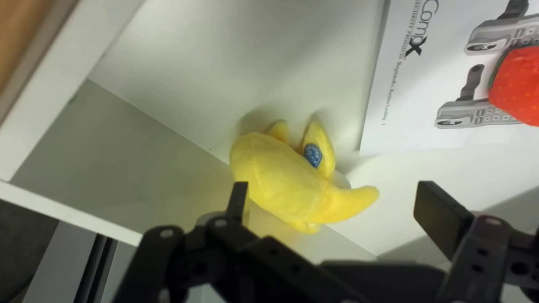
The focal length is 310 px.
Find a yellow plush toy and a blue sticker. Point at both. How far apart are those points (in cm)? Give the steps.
Yellow plush toy: at (278, 177), depth: about 20.8 cm
Blue sticker: at (312, 155), depth: about 23.0 cm
Offset in the image plane: about 3.0 cm
Depth offset = 23.0 - 20.8 = 2.2 cm
Distance = sqrt(offset in the image plane^2 + depth offset^2) = sqrt(3.0^2 + 2.2^2) = 3.7 cm
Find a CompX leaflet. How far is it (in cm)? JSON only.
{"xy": [385, 113], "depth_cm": 24.1}
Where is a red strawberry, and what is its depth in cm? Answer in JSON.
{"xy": [518, 86], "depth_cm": 19.8}
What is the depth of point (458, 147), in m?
0.27
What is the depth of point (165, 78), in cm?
21.2
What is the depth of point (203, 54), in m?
0.20
